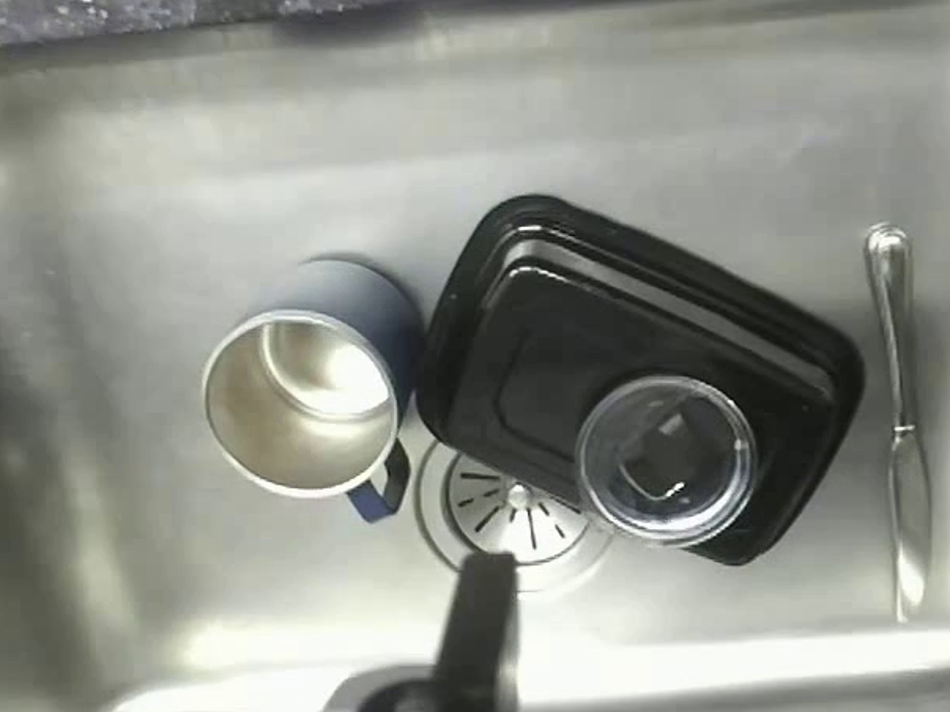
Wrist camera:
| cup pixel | (377,307) |
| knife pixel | (901,421) |
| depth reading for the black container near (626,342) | 0.555 m. |
